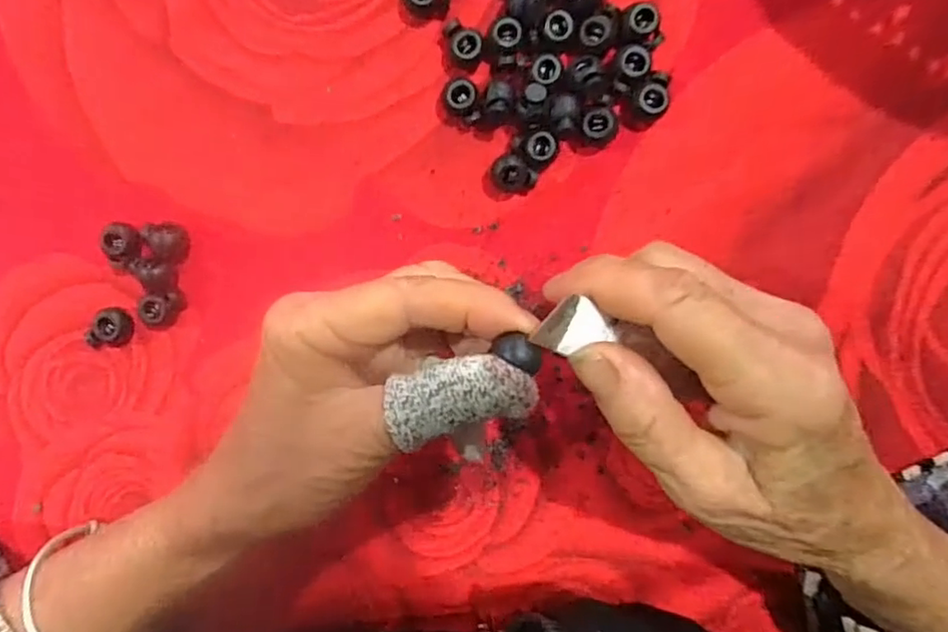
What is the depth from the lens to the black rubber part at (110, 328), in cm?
26.1
